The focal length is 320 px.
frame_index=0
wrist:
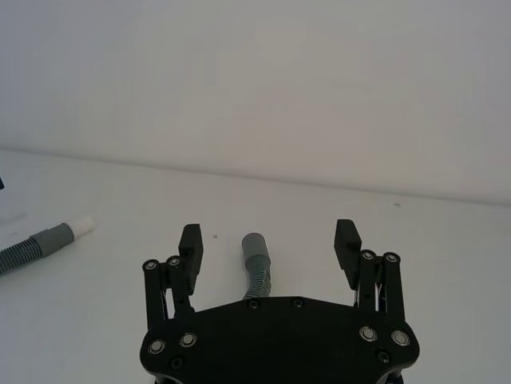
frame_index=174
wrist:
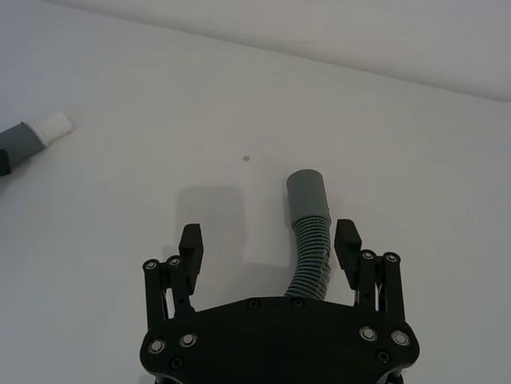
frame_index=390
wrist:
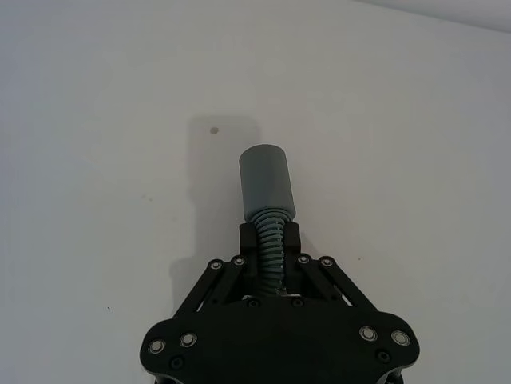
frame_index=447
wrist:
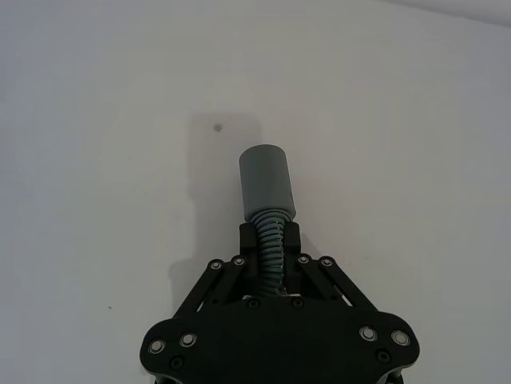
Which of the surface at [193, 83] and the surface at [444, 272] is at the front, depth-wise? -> the surface at [444, 272]
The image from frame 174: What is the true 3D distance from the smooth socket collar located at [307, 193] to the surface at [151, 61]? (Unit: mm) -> about 216 mm
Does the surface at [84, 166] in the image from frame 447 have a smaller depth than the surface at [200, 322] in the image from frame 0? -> no
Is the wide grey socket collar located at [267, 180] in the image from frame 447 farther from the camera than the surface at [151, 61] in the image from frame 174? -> no
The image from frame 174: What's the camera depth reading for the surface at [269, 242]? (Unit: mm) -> about 214 mm
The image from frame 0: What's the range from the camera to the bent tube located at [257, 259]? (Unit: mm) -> about 318 mm
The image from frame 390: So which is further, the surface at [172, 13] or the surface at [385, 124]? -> the surface at [172, 13]
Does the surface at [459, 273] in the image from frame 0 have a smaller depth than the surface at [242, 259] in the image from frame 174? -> no
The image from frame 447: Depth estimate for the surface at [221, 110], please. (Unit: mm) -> about 192 mm
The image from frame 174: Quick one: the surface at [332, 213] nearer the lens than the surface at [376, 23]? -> yes
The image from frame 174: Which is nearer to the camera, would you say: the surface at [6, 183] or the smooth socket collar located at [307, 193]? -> the smooth socket collar located at [307, 193]
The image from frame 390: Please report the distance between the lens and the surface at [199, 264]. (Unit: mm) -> about 171 mm
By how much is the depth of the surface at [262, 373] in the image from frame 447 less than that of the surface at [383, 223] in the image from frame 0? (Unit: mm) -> 329 mm
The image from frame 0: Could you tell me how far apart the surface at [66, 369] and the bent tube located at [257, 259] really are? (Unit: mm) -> about 183 mm
